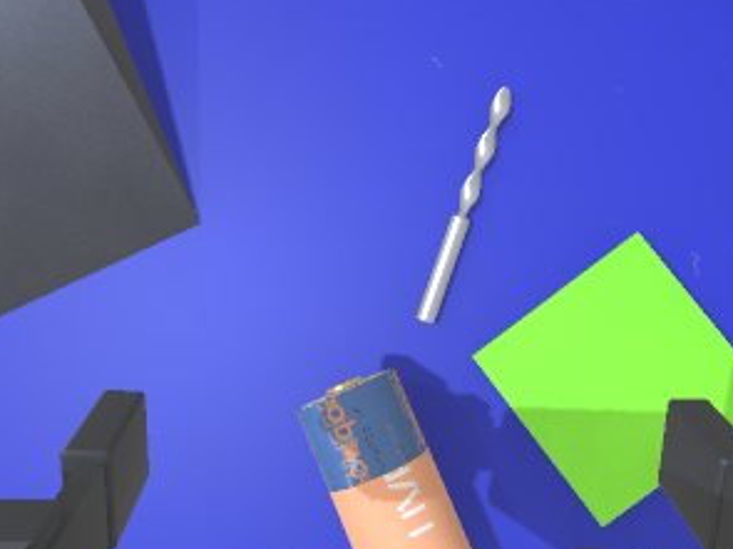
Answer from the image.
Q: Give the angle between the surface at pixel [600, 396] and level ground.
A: 0 deg.
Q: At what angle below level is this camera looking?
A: 83 deg.
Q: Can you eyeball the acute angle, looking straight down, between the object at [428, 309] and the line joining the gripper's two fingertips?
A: 71 deg.
